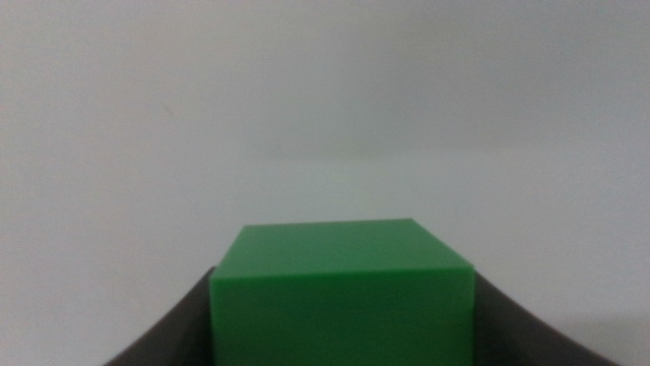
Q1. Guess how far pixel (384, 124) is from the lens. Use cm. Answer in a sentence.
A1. Measured from the camera, pixel (384, 124) is 19cm away.

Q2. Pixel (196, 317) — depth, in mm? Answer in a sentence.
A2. Measured from the camera, pixel (196, 317) is 91mm away.

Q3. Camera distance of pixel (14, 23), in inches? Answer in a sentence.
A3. From where the picture was taken, pixel (14, 23) is about 7in away.

